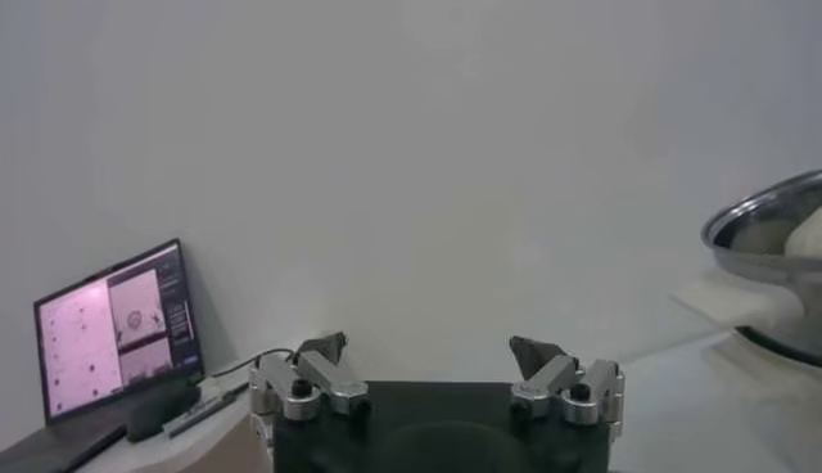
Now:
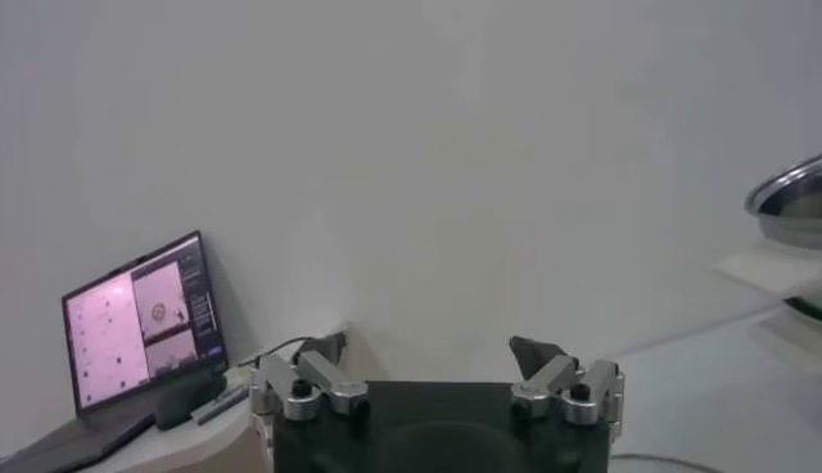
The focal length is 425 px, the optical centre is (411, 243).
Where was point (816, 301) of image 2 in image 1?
[760, 329]
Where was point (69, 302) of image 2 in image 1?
[42, 308]
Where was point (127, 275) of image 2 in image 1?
[103, 282]
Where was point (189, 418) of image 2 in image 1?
[160, 430]
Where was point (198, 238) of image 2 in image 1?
[177, 246]
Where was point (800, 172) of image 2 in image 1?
[752, 204]
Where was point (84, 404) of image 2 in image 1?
[53, 413]
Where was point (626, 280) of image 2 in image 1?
[597, 298]
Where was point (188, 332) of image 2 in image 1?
[164, 340]
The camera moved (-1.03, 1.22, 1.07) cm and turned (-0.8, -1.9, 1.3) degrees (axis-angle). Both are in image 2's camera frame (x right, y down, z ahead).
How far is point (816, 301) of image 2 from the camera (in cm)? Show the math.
Same point in image 1: (760, 329)
Lens distortion: small
Without the rotation = (760, 329) rotated by (0.8, 1.9, -1.3) degrees = (785, 317)
Shift in x = 785 - 816 = -31 px
Pixels from centre = 785 - 411 = 374 px
Depth = (focal length × move right - pixels from centre × move ahead) / shift = (425 × (-1.03) - 374 × 1.07) / (-31) = (-437.75 - 400.18) / (-31) = -837.93 / (-31) = 27.0 cm
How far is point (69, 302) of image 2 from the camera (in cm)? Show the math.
Same point in image 1: (42, 308)
Lens distortion: small
Without the rotation = (42, 308) rotated by (0.8, 1.9, -1.3) degrees = (68, 308)
Shift in y = 308 - 302 = 6 px, too small to triangulate
Depth ≈ 78.4 cm
